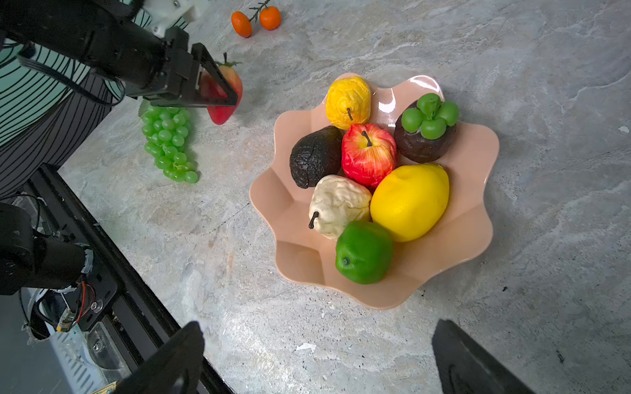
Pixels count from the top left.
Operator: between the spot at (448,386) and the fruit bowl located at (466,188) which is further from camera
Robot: the fruit bowl located at (466,188)
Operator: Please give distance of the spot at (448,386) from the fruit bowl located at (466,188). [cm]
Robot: 20.2 centimeters
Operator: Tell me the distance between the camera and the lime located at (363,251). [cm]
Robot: 20.6 centimeters
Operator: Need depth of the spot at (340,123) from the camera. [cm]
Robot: 29.2 centimeters
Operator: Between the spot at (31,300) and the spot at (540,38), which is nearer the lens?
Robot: the spot at (540,38)
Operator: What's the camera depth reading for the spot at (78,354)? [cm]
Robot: 34.5 centimeters
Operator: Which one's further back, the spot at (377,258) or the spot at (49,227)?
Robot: the spot at (49,227)
